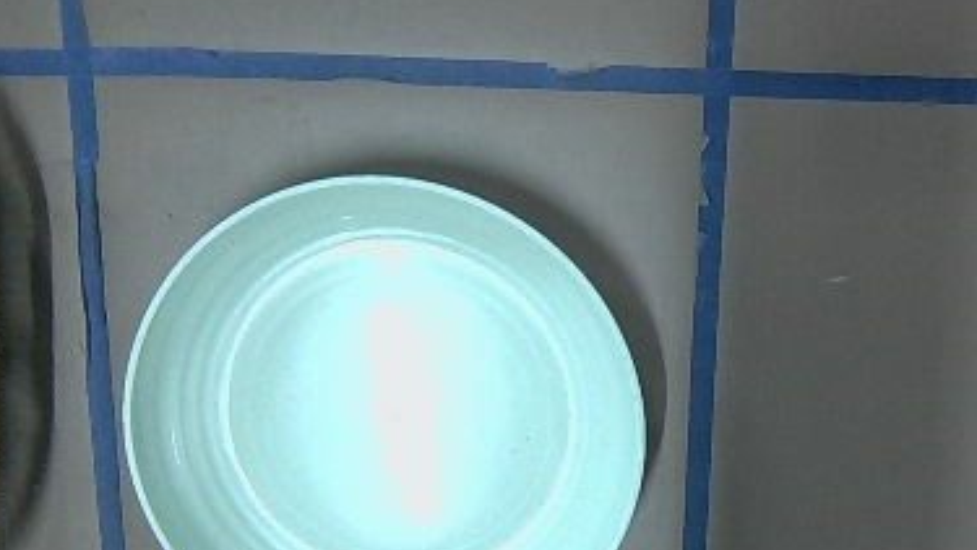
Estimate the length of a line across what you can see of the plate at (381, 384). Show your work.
Real size ≈ 19.6 cm
Edge pixels: (130, 370), (641, 470)
Apparent size = √((641 - 130)² + (470 - 370)²) = 521 px
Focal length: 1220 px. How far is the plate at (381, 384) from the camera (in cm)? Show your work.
Depth = focal length · real size / apparent size = 1220 · 19.6 / 521 = 45.9 cm
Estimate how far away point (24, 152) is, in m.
0.461
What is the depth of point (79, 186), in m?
0.464
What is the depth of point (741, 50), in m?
0.451
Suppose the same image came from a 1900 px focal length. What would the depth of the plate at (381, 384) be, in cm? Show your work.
Depth = focal length · real size / apparent size = 1900 · 19.6 / 521 = 71.5 cm
